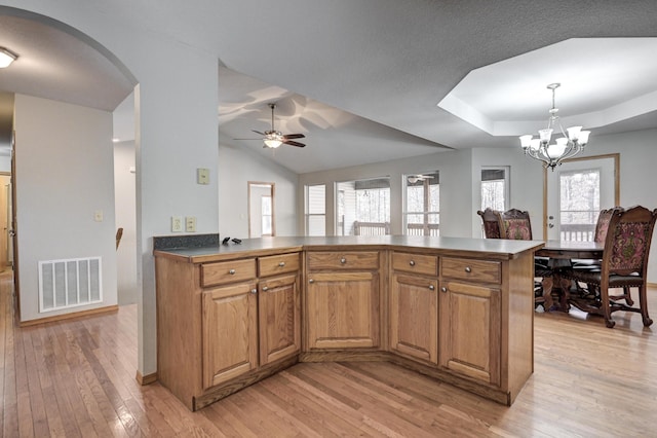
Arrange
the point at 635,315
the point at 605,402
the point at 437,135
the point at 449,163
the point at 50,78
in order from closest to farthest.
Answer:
the point at 605,402 → the point at 50,78 → the point at 635,315 → the point at 437,135 → the point at 449,163

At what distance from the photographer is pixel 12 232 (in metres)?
3.99

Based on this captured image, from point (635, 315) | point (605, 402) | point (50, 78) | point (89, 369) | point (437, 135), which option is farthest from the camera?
point (437, 135)

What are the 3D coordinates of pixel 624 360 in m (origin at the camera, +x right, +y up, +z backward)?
(2.21, -1.05, -2.38)

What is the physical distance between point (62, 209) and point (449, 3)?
4206 mm

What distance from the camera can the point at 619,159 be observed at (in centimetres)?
490

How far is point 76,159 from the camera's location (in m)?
3.65

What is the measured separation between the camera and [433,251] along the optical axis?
2.11 metres

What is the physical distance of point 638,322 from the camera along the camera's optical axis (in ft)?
10.5

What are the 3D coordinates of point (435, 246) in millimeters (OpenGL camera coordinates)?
(726, -184, -2160)

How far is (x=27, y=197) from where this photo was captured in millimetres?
3352

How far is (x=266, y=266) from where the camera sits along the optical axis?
2.12 meters

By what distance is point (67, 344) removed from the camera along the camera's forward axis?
2.79 m

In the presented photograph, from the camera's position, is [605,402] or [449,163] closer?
[605,402]

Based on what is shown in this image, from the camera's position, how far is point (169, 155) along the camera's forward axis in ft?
7.27

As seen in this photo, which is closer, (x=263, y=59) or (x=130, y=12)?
(x=130, y=12)

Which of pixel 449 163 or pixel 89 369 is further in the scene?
pixel 449 163

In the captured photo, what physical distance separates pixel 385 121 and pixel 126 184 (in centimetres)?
470

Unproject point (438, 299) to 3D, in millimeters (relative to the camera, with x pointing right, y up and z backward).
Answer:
(722, -527, -2090)

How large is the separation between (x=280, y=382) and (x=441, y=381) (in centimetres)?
106

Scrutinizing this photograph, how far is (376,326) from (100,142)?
3.77 m

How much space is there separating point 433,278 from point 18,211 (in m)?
4.11

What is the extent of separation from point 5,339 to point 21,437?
1.94 meters
